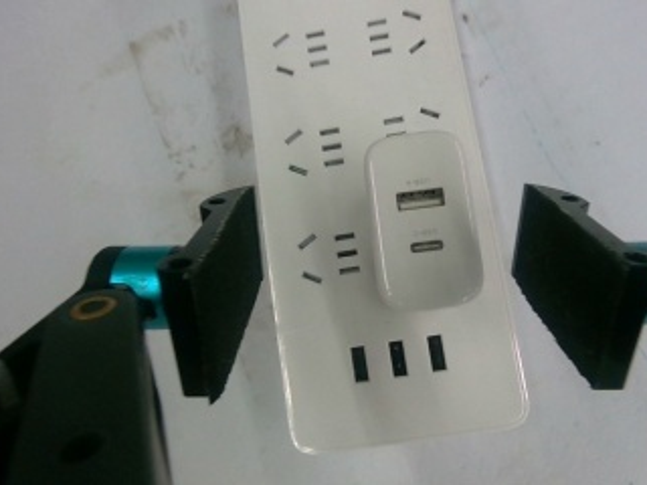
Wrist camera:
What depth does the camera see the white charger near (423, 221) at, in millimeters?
112 mm
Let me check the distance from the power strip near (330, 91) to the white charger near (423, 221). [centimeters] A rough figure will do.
8 cm
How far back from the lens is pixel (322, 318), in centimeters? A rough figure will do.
16 cm
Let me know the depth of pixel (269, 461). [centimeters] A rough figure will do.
19 cm
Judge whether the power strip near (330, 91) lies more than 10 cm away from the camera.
yes
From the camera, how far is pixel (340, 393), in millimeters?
156 mm
